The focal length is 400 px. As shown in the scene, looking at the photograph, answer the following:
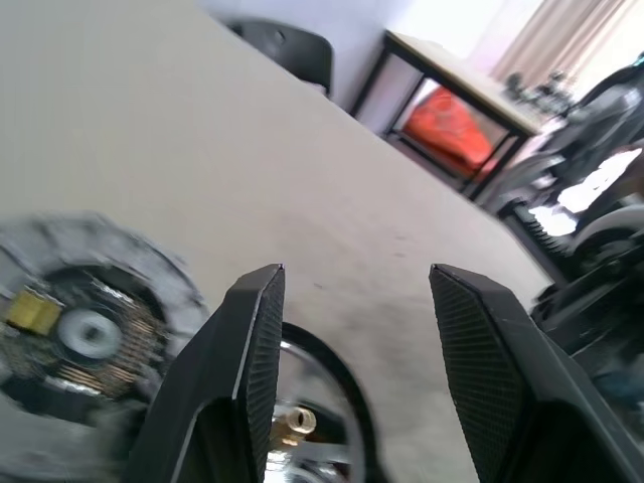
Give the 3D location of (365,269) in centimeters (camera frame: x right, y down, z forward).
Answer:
(3.5, 1.8, 30.7)

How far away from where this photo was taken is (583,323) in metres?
0.132

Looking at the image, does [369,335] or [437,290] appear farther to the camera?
[369,335]

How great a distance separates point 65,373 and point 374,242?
262 millimetres

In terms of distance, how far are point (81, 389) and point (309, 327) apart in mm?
135

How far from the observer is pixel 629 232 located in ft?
0.512

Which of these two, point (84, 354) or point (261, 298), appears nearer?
point (261, 298)

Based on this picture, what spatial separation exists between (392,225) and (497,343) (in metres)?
0.319

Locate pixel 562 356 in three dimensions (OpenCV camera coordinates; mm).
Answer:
(40, 18, 63)

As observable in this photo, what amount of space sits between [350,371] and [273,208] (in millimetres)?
144

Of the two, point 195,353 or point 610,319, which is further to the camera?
point 610,319

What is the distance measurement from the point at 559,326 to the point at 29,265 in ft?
0.580

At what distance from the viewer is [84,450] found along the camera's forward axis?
4.22 inches

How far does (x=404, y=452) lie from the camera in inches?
7.66

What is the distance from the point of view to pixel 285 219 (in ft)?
1.000

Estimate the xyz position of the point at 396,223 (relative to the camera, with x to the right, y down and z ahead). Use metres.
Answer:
(0.075, -0.021, 0.389)

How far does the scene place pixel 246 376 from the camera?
62 mm

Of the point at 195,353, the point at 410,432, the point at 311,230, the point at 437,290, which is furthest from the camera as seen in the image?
the point at 311,230

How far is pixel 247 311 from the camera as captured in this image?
74 mm

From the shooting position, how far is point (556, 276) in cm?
17.5

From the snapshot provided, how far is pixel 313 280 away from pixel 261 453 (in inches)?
7.88

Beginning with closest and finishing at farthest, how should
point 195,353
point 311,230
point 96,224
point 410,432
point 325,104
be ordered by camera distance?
point 195,353 → point 96,224 → point 410,432 → point 311,230 → point 325,104

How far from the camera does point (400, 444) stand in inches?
7.78
